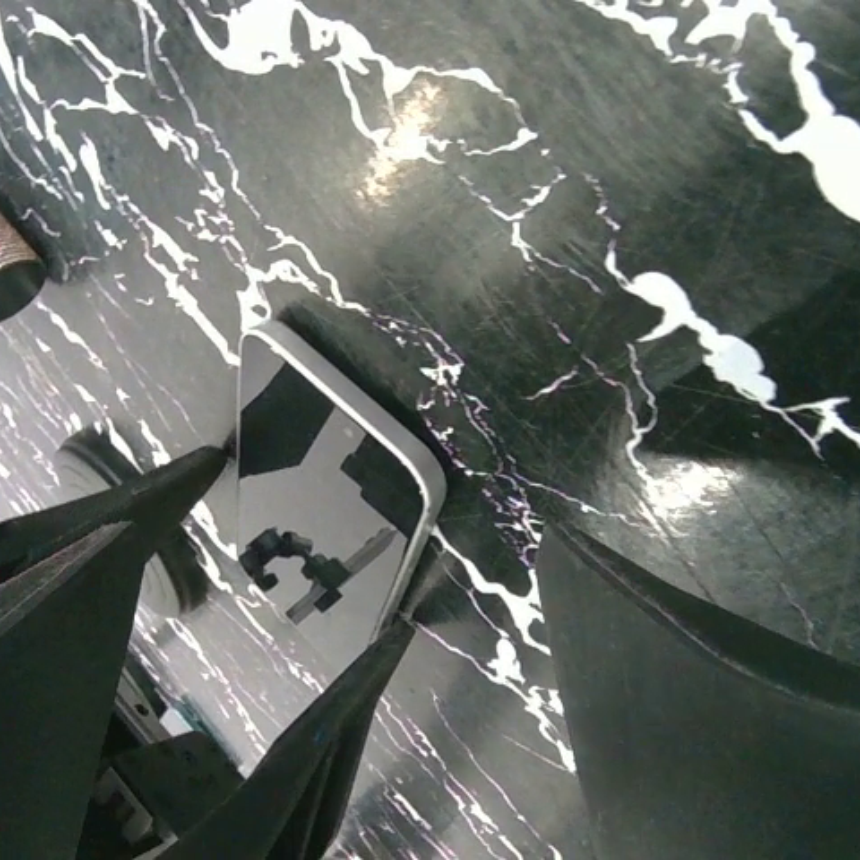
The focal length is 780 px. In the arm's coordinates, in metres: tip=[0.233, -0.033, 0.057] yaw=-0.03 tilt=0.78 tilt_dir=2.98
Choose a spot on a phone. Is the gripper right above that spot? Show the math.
Phone: pixel (343, 479)
Where the gripper would land: (489, 421)
Offset right in the picture ~ -0.044 m
Offset up in the picture ~ -0.052 m
Picture right, in the arm's axes = (cos(yaw), sin(yaw)) = (cos(-0.03), sin(-0.03)) = (1.000, -0.030)
Picture up, in the arm's axes = (-sin(yaw), cos(yaw)) = (0.030, 1.000)
Move = offset right * picture right + offset up * picture up = -0.044 * (1.000, -0.030) + (-0.052) * (0.030, 1.000) = (-0.046, -0.051) m
Target = tip + move = (0.233, -0.033) + (-0.046, -0.051) = (0.187, -0.084) m
Distance to move = sqrt((-0.046)**2 + (-0.051)**2) = 0.069 m
Lined up (within 0.02 m)? 0.069 >= 0.02, so no
